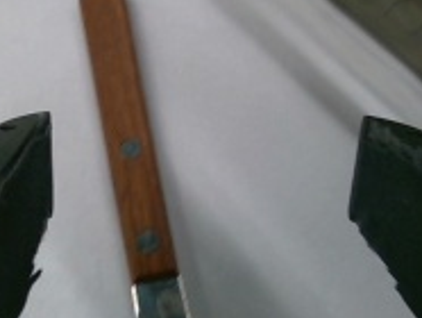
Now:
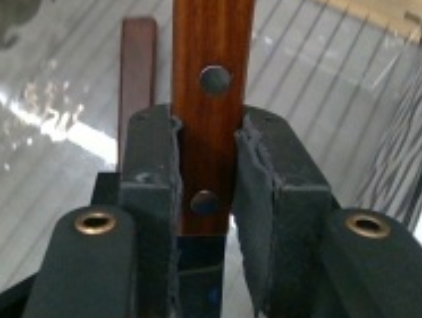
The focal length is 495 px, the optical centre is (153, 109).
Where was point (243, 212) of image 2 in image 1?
on the gripper
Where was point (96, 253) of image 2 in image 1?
on the gripper
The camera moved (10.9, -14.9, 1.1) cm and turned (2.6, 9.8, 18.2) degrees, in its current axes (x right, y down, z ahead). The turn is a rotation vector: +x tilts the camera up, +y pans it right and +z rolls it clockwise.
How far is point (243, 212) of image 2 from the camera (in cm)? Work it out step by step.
Match in image 1: it moves with the camera, so can't triangulate
Depth by eye ≈ 8.5 cm
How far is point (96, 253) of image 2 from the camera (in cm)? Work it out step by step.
Match in image 1: it moves with the camera, so can't triangulate
Depth by eye ≈ 6.1 cm
